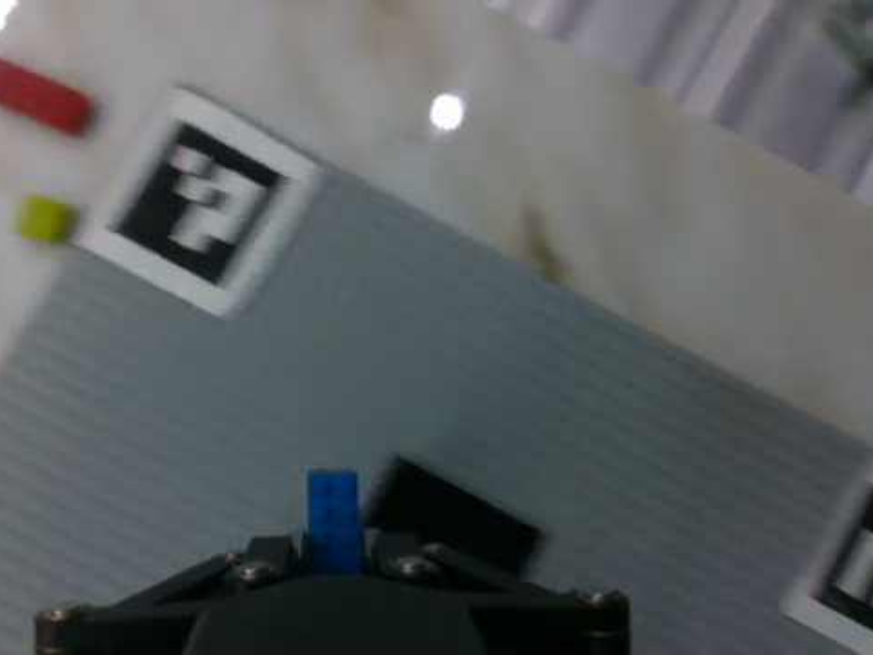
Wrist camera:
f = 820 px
(1) Which way must the camera pan, left or right, for the grey baseplate to leave the frame without ever passing the middle?
Solution: Right.
(2) If the two vertical halves of the frame changed places, would the grey baseplate be found to the right of the centre line?
Solution: Yes.
